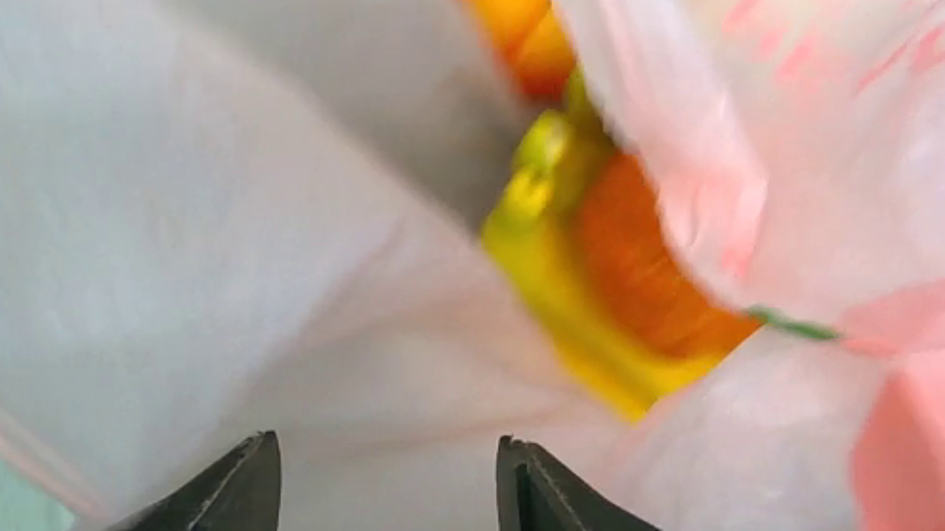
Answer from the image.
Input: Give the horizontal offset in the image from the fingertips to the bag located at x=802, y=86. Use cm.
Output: Right: 9.9 centimetres.
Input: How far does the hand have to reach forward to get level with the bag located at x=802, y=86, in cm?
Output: About 8.5 centimetres.
